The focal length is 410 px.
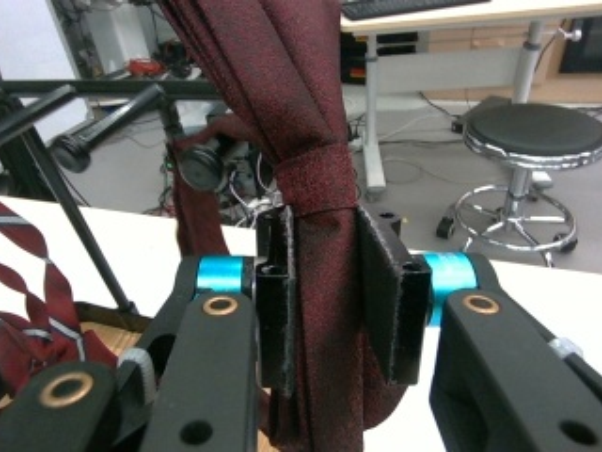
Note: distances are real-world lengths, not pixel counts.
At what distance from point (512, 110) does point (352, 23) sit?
49.3 centimetres

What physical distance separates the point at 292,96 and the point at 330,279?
43 millimetres

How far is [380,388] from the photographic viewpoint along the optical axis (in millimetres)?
107

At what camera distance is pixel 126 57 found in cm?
265.0

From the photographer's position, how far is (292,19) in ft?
0.299

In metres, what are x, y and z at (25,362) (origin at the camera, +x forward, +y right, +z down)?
(0.248, -0.175, 0.087)

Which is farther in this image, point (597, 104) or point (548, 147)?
point (597, 104)

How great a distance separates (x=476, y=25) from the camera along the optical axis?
3.669 ft

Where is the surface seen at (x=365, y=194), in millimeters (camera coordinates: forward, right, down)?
(1594, 248, -120)

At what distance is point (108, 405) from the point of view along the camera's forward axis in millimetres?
51

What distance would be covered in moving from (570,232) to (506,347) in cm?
131.8

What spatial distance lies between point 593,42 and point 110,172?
2.371 metres

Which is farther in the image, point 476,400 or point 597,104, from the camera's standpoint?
point 597,104

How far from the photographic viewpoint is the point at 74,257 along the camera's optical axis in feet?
1.261

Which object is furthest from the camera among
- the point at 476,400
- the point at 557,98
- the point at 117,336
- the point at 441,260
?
the point at 557,98

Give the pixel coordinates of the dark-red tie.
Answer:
(326, 236)

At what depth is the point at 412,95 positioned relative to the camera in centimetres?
242.9

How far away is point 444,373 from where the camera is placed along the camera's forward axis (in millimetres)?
74
